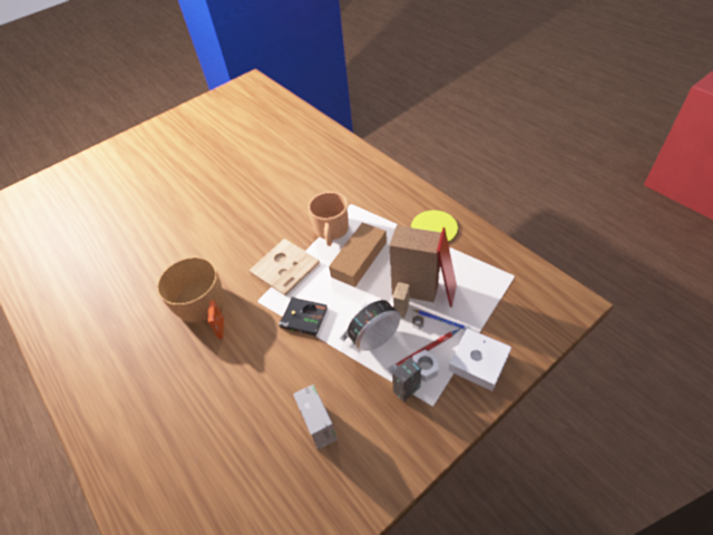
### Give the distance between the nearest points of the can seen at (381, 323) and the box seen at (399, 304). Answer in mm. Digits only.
9

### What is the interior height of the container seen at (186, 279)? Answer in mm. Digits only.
63

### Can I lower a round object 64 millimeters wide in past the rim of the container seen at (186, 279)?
Yes.

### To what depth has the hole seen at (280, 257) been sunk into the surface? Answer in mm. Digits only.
6

